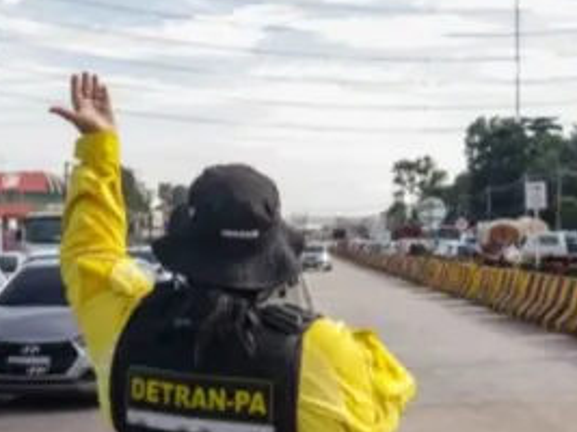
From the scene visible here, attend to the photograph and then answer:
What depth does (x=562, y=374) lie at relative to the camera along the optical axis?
18117 millimetres

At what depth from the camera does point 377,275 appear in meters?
67.1

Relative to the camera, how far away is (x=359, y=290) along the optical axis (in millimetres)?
46785

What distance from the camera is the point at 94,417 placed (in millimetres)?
13940

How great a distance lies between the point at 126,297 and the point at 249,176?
1.57 ft

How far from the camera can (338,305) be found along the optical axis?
118 ft

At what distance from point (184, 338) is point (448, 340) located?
2128cm

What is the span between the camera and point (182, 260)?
10.7ft

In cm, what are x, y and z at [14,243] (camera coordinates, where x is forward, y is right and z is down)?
(5378, -1012, 98)

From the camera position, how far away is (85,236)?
372 cm

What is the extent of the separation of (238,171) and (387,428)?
671mm

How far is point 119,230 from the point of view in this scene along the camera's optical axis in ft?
12.5

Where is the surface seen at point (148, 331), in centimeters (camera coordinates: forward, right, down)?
(326, -31, 26)

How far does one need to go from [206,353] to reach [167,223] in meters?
0.40

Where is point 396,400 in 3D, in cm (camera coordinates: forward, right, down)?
(338, 24, 42)

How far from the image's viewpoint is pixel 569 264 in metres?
42.8

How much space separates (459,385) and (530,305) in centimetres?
1255
